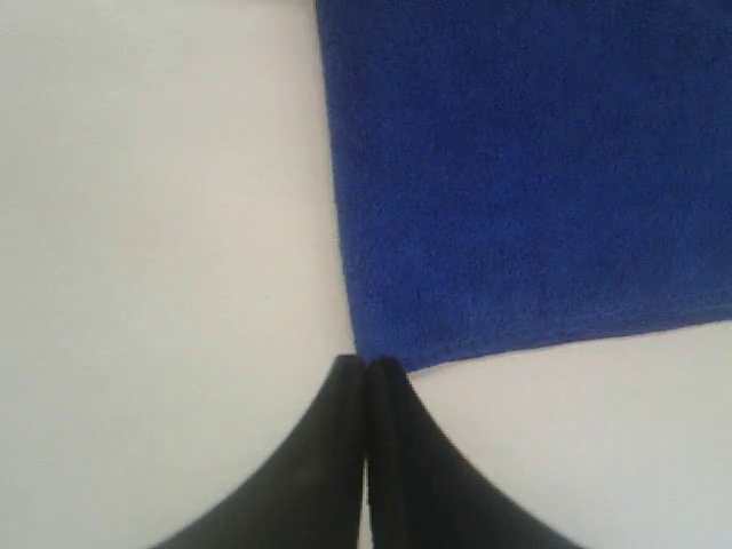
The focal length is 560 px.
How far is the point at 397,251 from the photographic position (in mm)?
184

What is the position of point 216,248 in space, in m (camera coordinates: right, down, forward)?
(-0.045, -0.001, 0.172)

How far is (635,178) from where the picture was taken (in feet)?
0.691

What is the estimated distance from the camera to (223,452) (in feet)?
0.576

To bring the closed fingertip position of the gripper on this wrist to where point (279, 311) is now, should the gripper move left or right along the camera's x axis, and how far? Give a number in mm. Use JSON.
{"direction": "left", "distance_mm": 26}

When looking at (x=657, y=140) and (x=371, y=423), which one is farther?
(x=657, y=140)

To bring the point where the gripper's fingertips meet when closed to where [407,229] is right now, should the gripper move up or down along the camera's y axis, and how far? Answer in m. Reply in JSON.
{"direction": "up", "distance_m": 0.039}

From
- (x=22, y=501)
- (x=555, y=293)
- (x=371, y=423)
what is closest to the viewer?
(x=371, y=423)

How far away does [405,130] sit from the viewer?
0.187 metres

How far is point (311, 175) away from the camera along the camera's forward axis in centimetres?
17.8

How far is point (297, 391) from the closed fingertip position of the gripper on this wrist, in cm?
6.5

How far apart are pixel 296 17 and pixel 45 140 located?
81mm

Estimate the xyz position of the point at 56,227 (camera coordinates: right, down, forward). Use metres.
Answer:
(-0.087, -0.007, 0.160)

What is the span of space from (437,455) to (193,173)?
120 millimetres

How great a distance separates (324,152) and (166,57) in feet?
0.175

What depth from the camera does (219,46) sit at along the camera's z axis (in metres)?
0.169

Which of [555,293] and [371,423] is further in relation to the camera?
[555,293]

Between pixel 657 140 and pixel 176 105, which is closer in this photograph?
pixel 176 105

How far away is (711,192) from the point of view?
21.7 centimetres

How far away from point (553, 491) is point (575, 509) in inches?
0.49

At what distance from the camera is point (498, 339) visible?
19.2 cm

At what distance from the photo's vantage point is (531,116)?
0.200 meters

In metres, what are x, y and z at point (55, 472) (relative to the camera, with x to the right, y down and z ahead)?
(-0.089, 0.064, 0.164)

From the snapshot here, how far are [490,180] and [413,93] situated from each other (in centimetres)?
4.0

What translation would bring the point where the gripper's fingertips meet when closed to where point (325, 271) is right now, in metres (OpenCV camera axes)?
(-0.012, -0.025, 0.061)

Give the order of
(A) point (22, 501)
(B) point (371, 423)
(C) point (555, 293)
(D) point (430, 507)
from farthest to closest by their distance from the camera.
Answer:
(C) point (555, 293) > (A) point (22, 501) > (B) point (371, 423) > (D) point (430, 507)

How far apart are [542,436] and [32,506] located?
0.540ft
